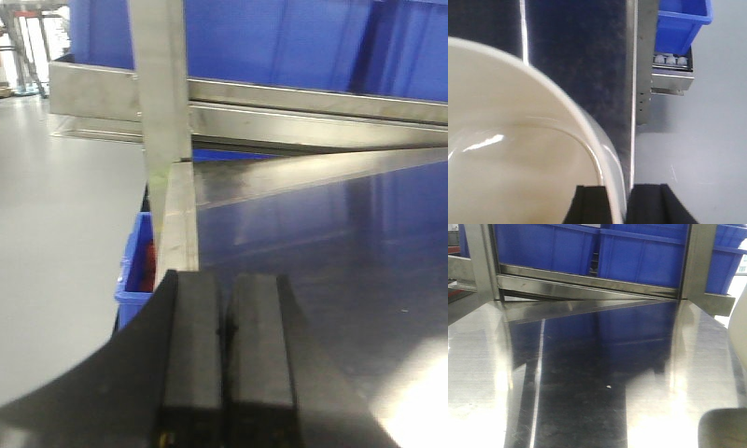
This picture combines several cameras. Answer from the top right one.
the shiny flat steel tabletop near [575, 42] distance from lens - 13.6 in
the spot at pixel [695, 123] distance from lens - 48.1 in
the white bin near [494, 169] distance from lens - 7.3 in
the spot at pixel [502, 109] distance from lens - 6.7 in
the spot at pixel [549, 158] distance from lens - 7.3 in
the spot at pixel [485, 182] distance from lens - 7.2 in
